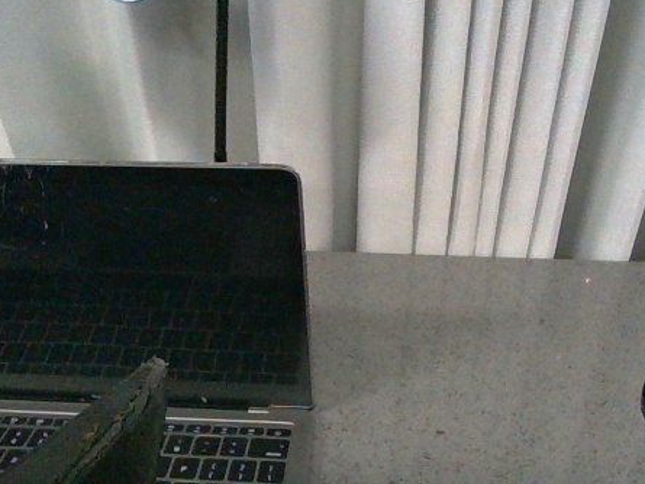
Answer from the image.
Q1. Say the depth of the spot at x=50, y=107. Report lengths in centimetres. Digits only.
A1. 60.2

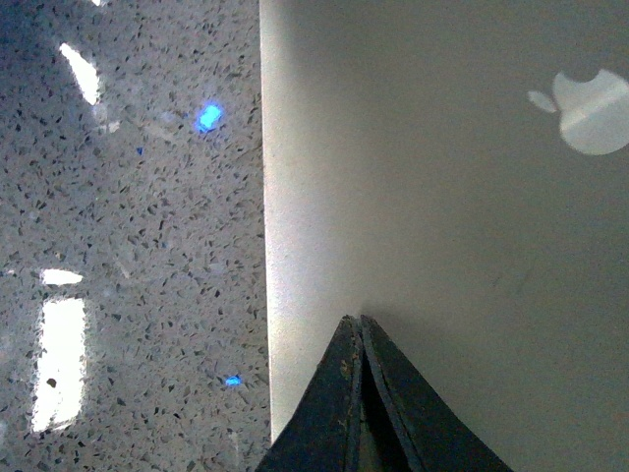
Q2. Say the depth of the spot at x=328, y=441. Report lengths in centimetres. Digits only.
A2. 6.1

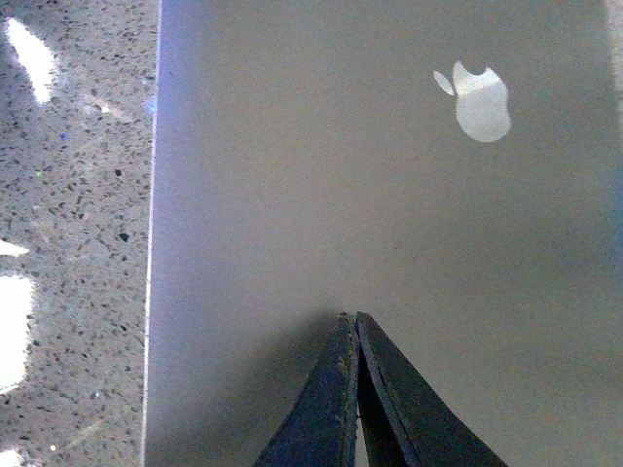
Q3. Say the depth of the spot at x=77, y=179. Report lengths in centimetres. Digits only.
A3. 14.8

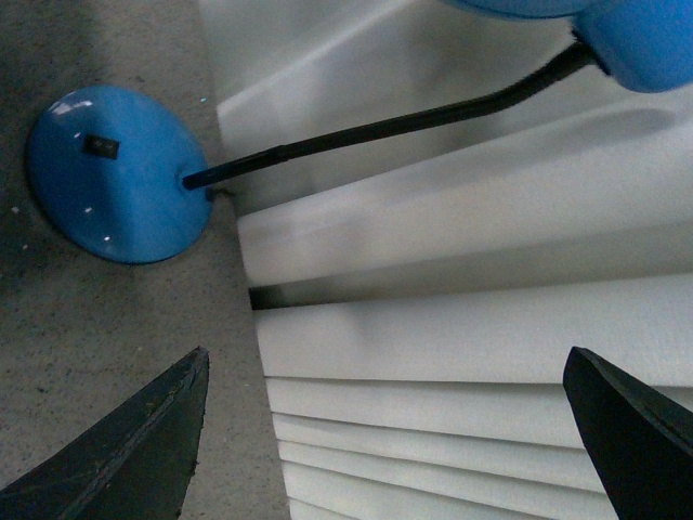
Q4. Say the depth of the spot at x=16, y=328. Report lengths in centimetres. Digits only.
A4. 27.1

